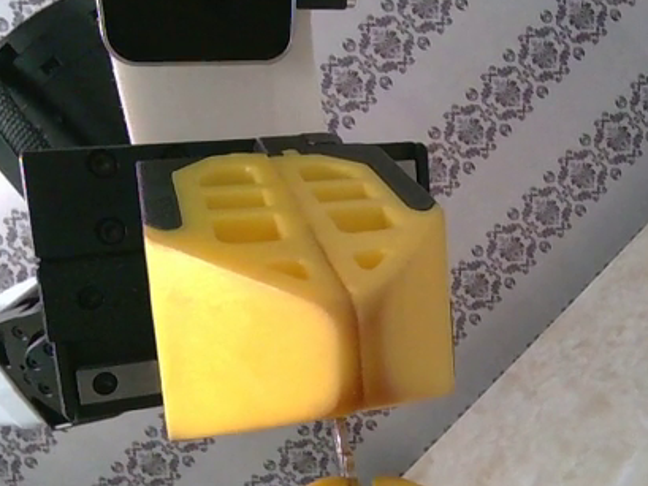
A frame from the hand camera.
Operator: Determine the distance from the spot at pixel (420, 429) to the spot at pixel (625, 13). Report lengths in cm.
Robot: The 3D distance between the spot at pixel (420, 429) and the spot at pixel (625, 13) comes to 53.9 centimetres.
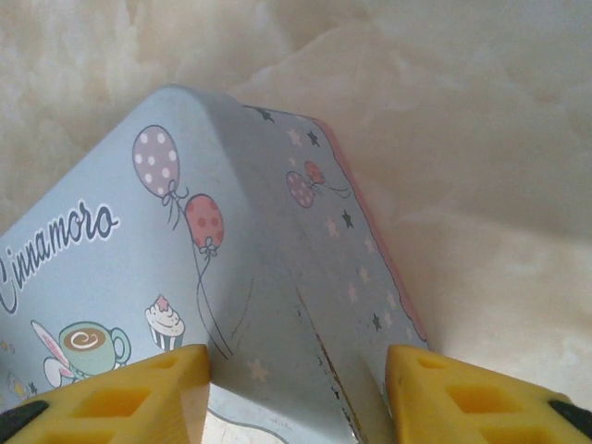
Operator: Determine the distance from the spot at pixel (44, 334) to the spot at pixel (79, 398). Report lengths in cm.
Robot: The 3D distance between the spot at pixel (44, 334) and the spot at pixel (79, 398) comes to 8.1 centimetres.
